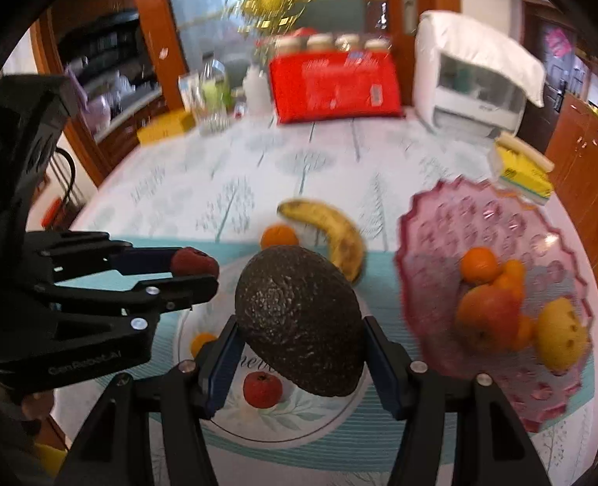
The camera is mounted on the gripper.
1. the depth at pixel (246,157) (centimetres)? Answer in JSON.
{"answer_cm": 41.3}
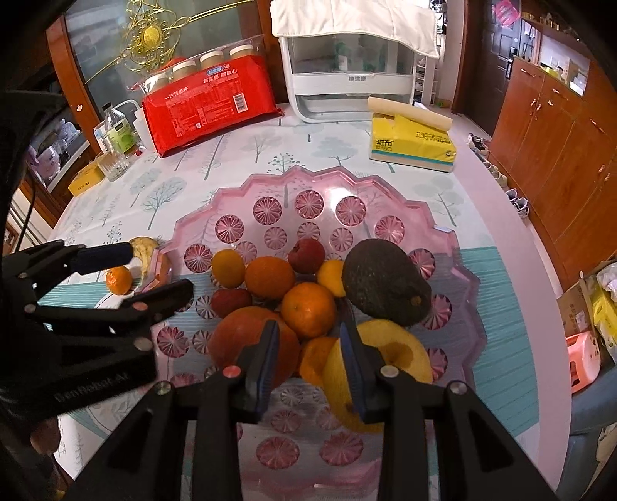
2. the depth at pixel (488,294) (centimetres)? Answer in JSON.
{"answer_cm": 20.6}
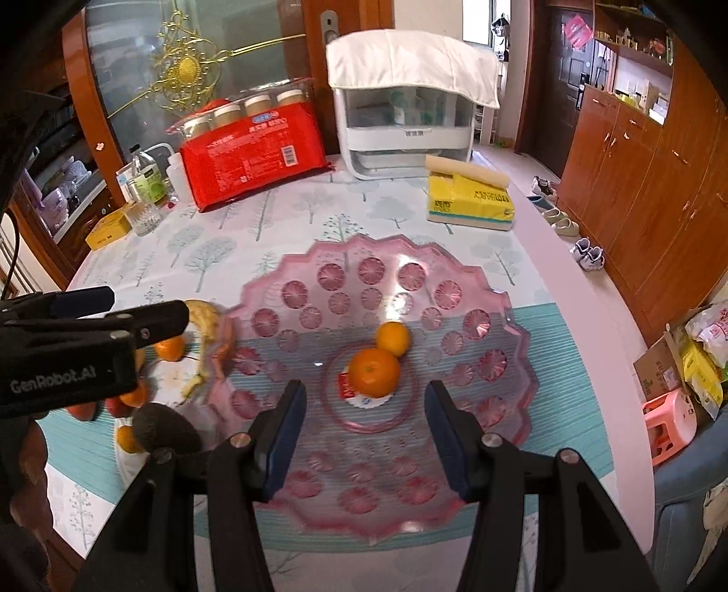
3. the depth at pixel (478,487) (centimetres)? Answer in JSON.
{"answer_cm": 6.1}
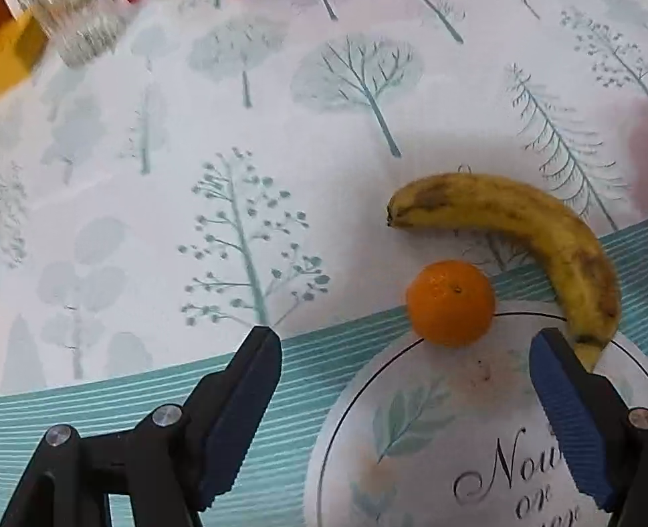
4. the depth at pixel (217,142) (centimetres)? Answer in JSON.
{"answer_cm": 26.3}
